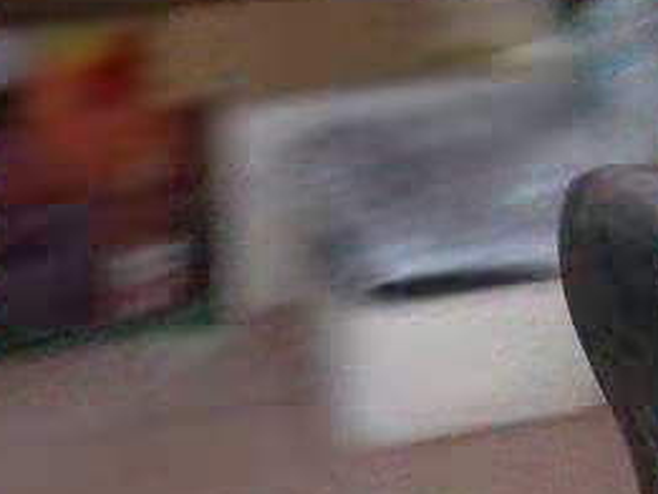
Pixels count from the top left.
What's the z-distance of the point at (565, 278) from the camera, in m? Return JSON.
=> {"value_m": 0.110}
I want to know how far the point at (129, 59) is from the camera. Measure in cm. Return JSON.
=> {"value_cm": 97.4}
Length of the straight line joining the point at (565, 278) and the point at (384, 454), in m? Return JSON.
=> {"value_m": 0.970}
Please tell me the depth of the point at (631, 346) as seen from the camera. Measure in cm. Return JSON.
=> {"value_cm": 9.7}
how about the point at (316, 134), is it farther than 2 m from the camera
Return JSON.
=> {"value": false}
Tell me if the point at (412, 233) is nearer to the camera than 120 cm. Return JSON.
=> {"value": true}
